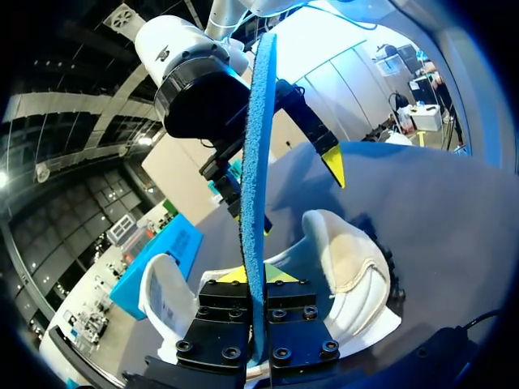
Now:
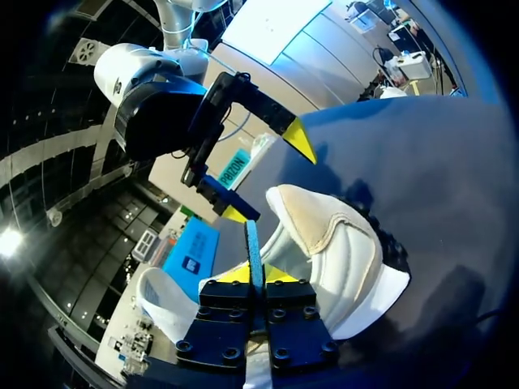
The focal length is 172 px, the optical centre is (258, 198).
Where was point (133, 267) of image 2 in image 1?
[103, 247]
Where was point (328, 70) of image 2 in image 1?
[342, 104]
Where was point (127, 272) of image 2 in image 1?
[97, 251]
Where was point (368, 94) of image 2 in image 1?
[374, 135]
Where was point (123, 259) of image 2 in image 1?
[96, 237]
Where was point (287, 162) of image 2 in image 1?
[289, 183]
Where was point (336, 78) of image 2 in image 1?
[348, 113]
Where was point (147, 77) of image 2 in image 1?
[201, 56]
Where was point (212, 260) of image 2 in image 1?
[191, 261]
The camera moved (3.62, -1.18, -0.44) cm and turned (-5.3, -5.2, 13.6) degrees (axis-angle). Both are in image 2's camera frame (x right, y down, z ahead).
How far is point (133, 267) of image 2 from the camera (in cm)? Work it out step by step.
Same point in image 1: (103, 247)
Lens distortion: too large to triangulate
Depth ≈ 513.8 cm
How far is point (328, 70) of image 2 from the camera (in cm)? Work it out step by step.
Same point in image 1: (342, 104)
Lens distortion: too large to triangulate
Depth ≈ 158.2 cm
